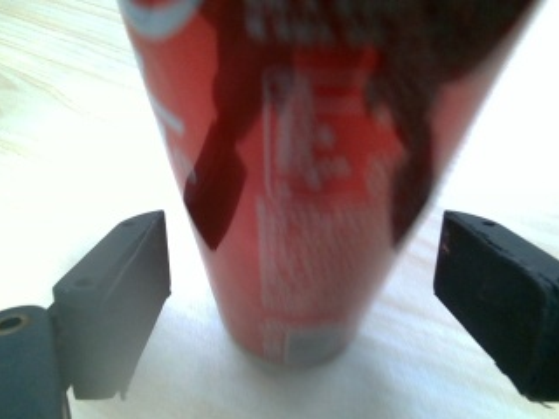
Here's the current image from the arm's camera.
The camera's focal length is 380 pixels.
> Point to a can, then give the depth in centimeters.
(297,201), 7 cm
